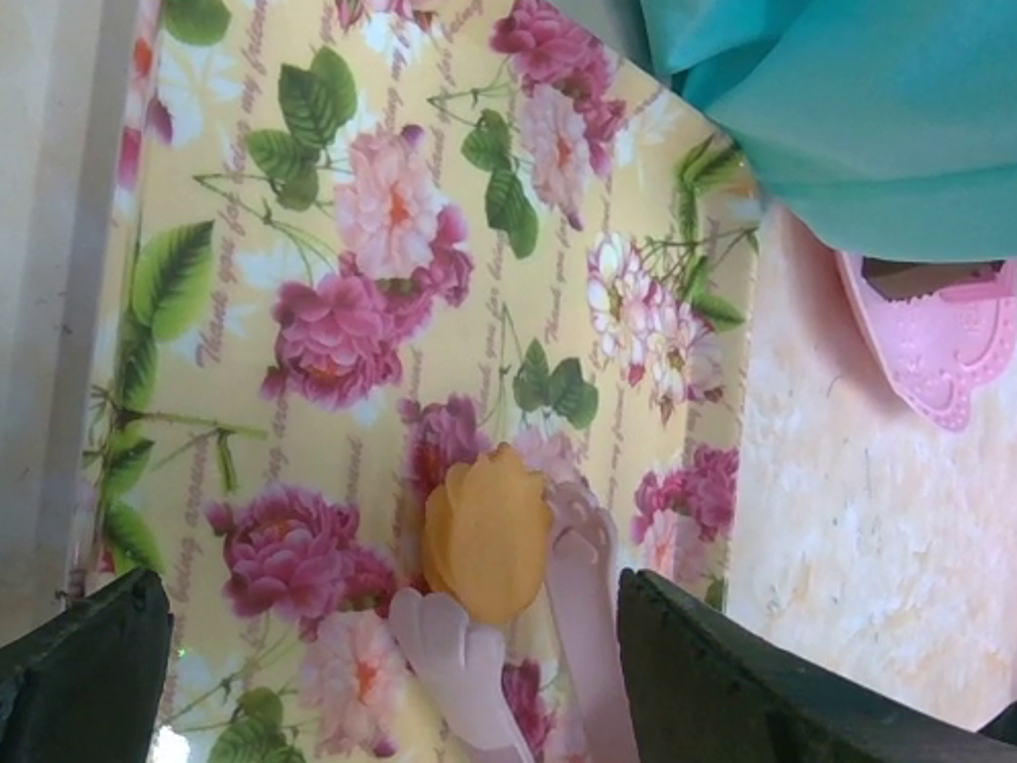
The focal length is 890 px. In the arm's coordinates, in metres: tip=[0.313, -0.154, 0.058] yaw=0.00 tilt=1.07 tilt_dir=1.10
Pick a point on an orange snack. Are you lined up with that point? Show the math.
Orange snack: pixel (488, 512)
Where the gripper would land if lowered straight down: (259, 575)
Offset right in the image ~ 0.049 m
Offset up in the image ~ 0.013 m
Image right, in the arm's axes = (cos(yaw), sin(yaw)) = (cos(0.00), sin(0.00)) = (1.000, 0.000)
Image up, in the arm's axes = (-sin(yaw), cos(yaw)) = (0.000, 1.000)
Move = offset right * image right + offset up * image up = 0.049 * (1.000, 0.000) + 0.013 * (0.000, 1.000) = (0.049, 0.013) m
New position = tip + move = (0.313, -0.154) + (0.049, 0.013) = (0.362, -0.141) m
Distance to move = sqrt(0.049**2 + 0.013**2) = 0.051 m
Lined up (within 0.02 m)? 0.051 >= 0.02, so no
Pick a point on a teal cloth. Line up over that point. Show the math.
Teal cloth: pixel (970, 123)
Where the gripper would land if lowered straight down: (259, 575)
Offset right in the image ~ 0.122 m
Offset up in the image ~ 0.098 m
Image right, in the arm's axes = (cos(yaw), sin(yaw)) = (cos(0.00), sin(0.00)) = (1.000, 0.000)
Image up, in the arm's axes = (-sin(yaw), cos(yaw)) = (0.000, 1.000)
Move = offset right * image right + offset up * image up = 0.122 * (1.000, 0.000) + 0.098 * (0.000, 1.000) = (0.122, 0.098) m
New position = tip + move = (0.313, -0.154) + (0.122, 0.098) = (0.435, -0.056) m
Distance to move = sqrt(0.122**2 + 0.098**2) = 0.156 m
Lined up already (within 0.02 m)? 0.156 >= 0.02, so no
